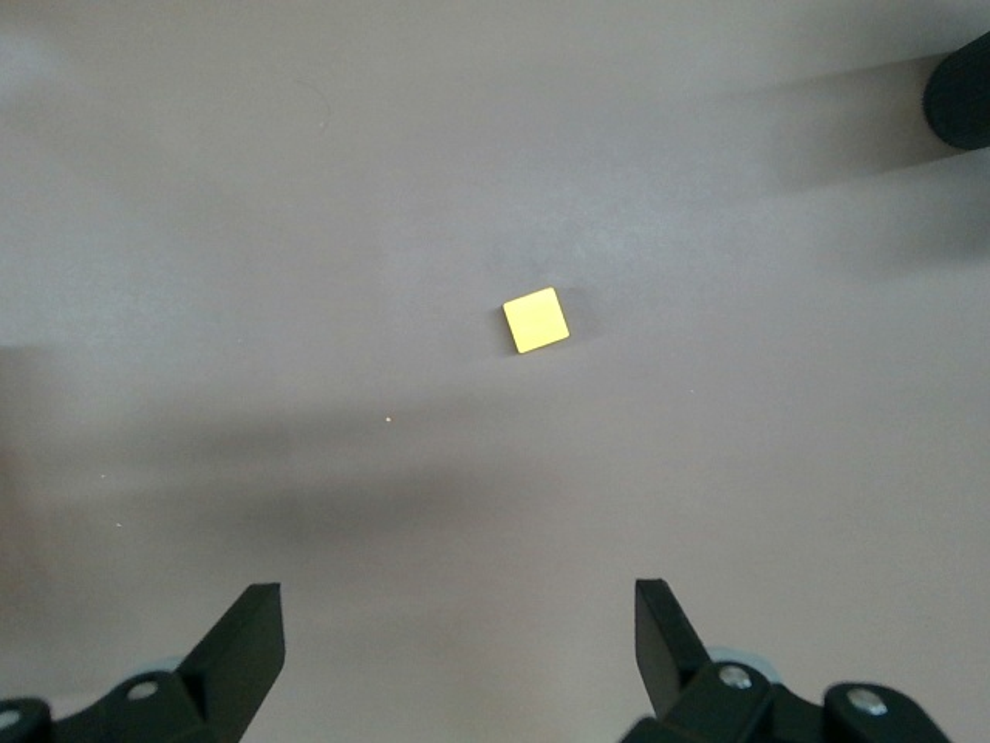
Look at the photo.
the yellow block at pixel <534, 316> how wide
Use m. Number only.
0.050
